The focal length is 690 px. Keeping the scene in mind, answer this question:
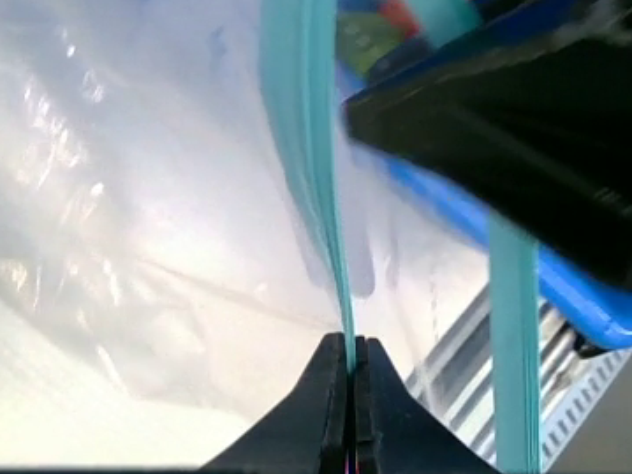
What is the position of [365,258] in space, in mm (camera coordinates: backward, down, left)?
(-388, 12, -28)

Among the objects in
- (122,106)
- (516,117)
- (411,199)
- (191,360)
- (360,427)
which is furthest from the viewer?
(411,199)

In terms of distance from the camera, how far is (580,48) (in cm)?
11.7

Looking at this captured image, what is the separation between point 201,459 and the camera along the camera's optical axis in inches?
14.07

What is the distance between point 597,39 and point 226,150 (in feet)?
0.772

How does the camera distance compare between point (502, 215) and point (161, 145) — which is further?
point (161, 145)

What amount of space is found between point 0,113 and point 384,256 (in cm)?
20.9

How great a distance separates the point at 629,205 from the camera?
5.16 inches

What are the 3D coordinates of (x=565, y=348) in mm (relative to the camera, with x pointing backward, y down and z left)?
(-498, 83, -187)

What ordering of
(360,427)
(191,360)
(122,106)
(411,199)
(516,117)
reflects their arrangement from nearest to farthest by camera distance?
(360,427) < (516,117) < (122,106) < (191,360) < (411,199)

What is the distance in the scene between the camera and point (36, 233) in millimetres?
297

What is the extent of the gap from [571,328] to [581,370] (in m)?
0.043

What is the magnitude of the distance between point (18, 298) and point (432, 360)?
24.7cm

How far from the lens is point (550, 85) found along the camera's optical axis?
12.6cm

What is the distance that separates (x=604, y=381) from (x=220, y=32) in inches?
16.03

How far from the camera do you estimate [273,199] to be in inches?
13.67

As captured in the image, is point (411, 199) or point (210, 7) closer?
point (210, 7)

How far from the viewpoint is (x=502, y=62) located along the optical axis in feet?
0.421

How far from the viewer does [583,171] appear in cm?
13.4

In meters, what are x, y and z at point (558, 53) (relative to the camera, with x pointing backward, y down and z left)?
(-0.120, -0.032, -0.043)

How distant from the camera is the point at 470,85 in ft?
0.448

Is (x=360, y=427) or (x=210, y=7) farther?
(x=210, y=7)

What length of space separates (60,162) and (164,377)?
113mm
